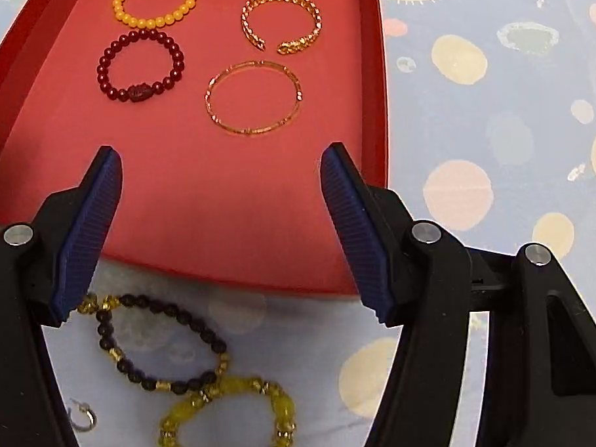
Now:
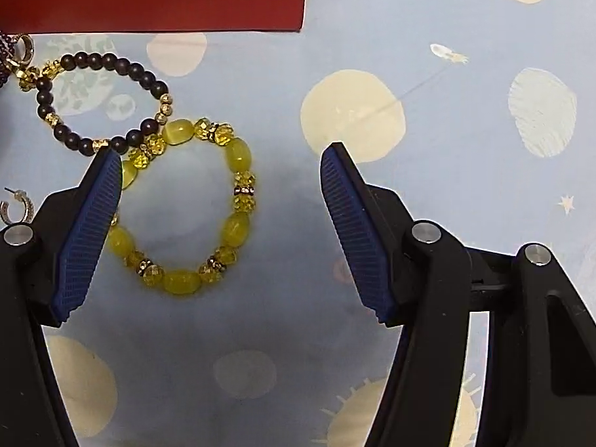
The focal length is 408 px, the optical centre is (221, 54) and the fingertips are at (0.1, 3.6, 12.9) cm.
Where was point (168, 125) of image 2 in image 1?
[225, 378]
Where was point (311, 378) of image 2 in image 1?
out of view
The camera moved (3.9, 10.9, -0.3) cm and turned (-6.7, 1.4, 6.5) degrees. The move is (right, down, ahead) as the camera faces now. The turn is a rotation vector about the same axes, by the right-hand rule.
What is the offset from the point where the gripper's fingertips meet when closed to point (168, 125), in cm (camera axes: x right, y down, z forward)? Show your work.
Match in image 1: (225, 378)
Lens distortion: too large to triangulate
Depth by eye ≈ 17.4 cm
Right of the camera = (x − centre x) × depth / focal length = (168 − 221) × 17.4 / 408 = -2.3 cm
Down from the camera = (y − centre y) × depth / focal length = (125 − 54) × 17.4 / 408 = 3.0 cm
From the fingertips = (right, down, depth) − fingertips = (-2.3, 3.0, 17.4) − (0.1, 3.6, 12.9) = (-2.4, -0.6, 4.5) cm
Between the fingers? no
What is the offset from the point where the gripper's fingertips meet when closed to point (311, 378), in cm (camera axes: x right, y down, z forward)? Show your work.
Match in image 1: out of view, so can't triangulate
Depth by eye ≈ 11.3 cm
Right of the camera ≈ 3.3 cm
Down from the camera ≈ 12.0 cm
From the fingertips = (right, down, depth) − fingertips = (3.3, 12.0, 11.3) − (0.1, 3.6, 12.9) = (3.2, 8.4, -1.6) cm
Between the fingers? no
